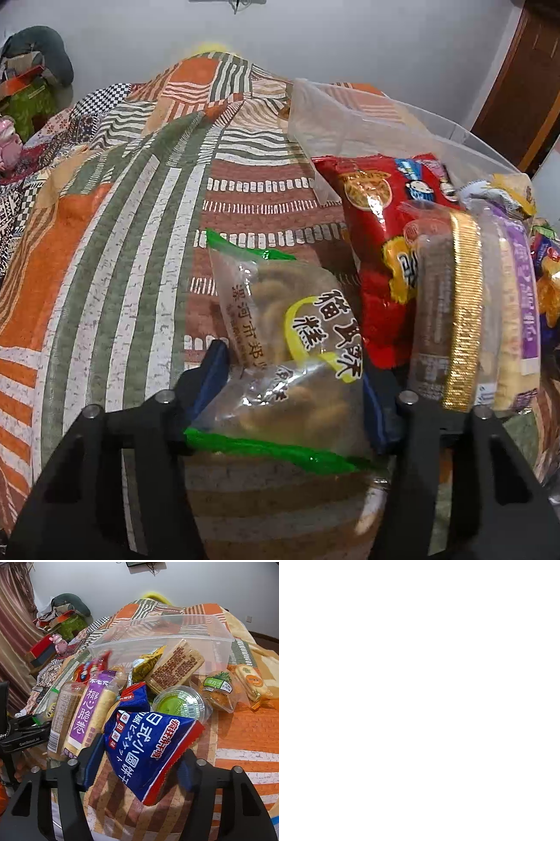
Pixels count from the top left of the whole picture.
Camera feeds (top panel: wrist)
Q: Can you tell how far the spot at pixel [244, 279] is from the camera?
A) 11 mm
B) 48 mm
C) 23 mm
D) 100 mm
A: D)
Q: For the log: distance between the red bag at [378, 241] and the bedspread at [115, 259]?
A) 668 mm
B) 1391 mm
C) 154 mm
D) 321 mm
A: C)
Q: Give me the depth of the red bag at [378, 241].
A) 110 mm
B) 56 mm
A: A)
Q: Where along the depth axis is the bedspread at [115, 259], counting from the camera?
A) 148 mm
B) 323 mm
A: A)
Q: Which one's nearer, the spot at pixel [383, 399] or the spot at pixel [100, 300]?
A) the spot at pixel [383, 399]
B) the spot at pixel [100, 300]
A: A)
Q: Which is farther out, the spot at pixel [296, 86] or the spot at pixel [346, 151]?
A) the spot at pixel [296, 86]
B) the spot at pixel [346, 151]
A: A)
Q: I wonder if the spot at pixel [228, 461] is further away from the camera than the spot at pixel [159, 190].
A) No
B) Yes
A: A)
